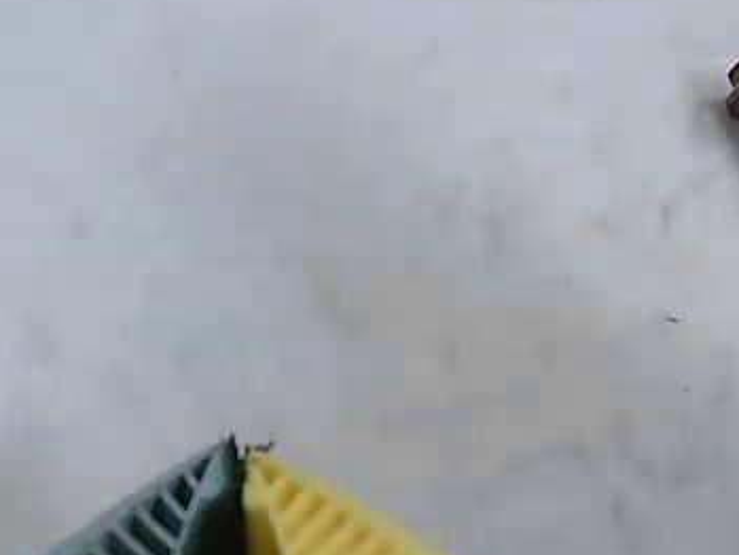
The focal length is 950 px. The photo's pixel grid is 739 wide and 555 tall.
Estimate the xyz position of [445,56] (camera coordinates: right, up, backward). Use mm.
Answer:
(21, 60, -261)

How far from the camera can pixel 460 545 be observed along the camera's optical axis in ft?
0.65

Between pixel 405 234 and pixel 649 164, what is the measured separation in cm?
6.7

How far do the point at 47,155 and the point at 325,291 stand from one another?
83 millimetres

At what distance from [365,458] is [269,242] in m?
0.06

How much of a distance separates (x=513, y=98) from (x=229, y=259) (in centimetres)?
8.8

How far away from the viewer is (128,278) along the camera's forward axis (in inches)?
8.84

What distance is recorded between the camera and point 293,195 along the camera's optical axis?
0.773ft

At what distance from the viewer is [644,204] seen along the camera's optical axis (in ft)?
0.79

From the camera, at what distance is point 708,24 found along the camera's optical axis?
27.6cm

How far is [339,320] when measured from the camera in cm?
22.0

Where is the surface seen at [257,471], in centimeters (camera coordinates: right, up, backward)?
(-1.5, -2.6, -12.8)

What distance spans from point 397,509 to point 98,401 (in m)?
0.07

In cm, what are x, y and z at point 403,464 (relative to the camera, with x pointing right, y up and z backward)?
(0.7, -4.0, -20.6)

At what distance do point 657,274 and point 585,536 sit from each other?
0.07 m

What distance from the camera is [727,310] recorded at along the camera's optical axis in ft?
0.76

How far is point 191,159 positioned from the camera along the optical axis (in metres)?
0.24

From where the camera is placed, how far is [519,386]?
21.5 cm
